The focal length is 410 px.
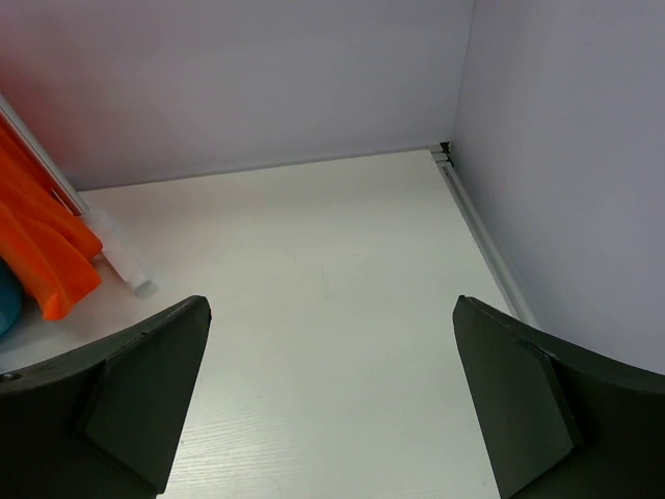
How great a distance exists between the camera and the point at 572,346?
0.093m

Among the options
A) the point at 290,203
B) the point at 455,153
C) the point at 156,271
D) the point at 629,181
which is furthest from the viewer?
the point at 455,153

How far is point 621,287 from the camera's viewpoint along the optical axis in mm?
382

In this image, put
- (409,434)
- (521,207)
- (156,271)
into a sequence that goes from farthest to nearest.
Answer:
(156,271) > (521,207) > (409,434)

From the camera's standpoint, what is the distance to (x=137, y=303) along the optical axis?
0.563 metres

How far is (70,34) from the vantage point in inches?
23.41

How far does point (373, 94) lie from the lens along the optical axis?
707 millimetres

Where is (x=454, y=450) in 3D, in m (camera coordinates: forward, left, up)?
(0.409, -0.126, -0.204)

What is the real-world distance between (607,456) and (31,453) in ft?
0.302

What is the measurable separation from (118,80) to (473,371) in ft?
2.341

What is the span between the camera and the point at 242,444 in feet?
1.391

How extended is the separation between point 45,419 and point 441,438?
1.383 feet

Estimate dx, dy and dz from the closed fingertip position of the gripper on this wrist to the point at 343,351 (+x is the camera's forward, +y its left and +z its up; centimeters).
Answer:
(34.3, -1.7, -10.4)

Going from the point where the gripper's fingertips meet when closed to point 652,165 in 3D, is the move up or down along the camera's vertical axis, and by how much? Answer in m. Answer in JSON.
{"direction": "up", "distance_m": 0.088}

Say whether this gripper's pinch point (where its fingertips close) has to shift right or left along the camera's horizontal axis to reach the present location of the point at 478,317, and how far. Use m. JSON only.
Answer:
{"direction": "right", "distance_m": 0.045}

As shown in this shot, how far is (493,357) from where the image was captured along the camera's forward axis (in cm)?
11.2

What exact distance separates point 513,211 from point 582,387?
1.787 feet

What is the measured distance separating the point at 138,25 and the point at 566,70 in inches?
22.53

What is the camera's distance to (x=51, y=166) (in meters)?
0.562

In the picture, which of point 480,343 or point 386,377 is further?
point 386,377

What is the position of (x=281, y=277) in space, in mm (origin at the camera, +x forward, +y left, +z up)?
(579, 67, -41)

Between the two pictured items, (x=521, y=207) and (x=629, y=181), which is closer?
(x=629, y=181)

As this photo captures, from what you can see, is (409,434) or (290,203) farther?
(290,203)

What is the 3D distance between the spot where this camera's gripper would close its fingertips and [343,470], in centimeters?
32.3

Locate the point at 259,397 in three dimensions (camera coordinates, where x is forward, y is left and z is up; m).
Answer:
(0.458, 0.078, -0.168)

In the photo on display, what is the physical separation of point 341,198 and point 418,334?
0.280 meters

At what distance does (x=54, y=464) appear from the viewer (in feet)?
0.227
